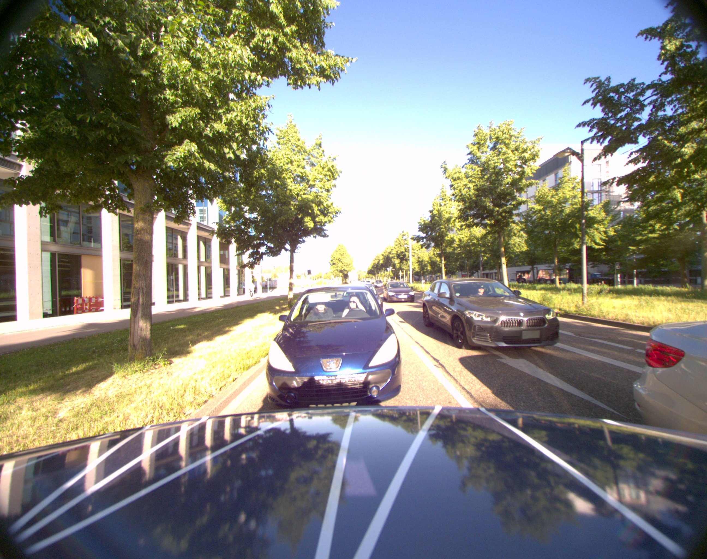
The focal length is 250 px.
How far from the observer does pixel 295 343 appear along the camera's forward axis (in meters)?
3.27

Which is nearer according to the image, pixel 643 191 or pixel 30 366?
pixel 30 366

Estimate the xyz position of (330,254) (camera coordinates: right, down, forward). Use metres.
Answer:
(-5.26, -5.86, 53.01)

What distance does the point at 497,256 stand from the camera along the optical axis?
33876 mm

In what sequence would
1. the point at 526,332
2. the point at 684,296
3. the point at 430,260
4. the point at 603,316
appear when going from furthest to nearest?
the point at 430,260
the point at 684,296
the point at 603,316
the point at 526,332

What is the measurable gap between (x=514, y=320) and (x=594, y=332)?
4735 millimetres

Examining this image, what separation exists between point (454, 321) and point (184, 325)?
9953mm

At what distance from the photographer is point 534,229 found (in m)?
25.5

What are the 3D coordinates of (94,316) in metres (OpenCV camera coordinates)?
(-13.68, 1.78, 13.06)

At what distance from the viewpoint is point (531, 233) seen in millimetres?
25858

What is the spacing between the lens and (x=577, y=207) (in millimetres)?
24173

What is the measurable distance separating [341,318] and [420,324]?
4207mm

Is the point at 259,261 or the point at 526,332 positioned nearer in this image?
the point at 526,332

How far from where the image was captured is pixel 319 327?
15.3ft

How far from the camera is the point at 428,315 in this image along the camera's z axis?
7.48 meters

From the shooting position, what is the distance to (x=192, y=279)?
22177 mm

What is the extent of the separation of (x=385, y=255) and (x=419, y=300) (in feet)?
119

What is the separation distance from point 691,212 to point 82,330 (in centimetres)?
3353

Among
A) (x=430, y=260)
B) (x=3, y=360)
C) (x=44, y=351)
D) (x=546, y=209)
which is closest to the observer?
(x=3, y=360)

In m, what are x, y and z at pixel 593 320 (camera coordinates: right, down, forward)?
(7.64, 1.22, 7.96)

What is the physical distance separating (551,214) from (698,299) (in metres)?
12.3

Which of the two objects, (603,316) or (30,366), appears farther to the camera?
(603,316)

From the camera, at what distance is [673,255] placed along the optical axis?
22435mm
